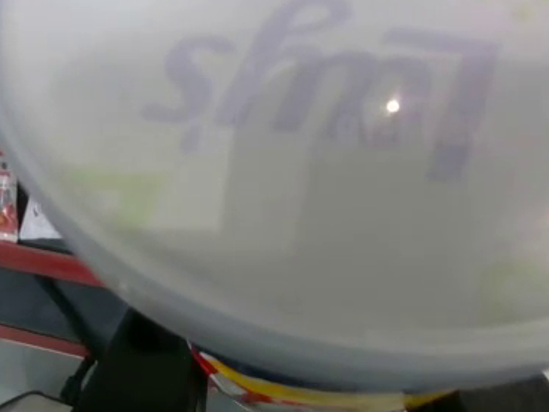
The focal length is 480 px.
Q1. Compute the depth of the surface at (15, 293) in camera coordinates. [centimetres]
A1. 103 cm

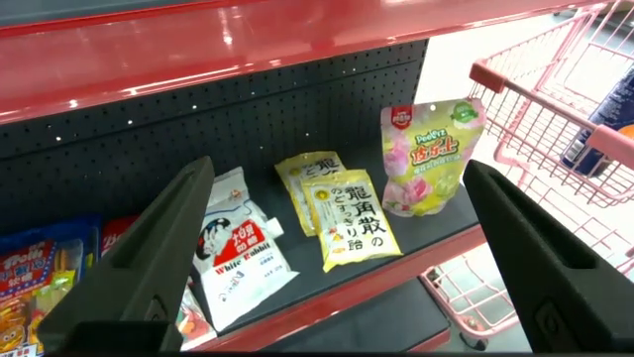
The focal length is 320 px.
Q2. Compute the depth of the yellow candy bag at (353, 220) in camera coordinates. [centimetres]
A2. 56 cm

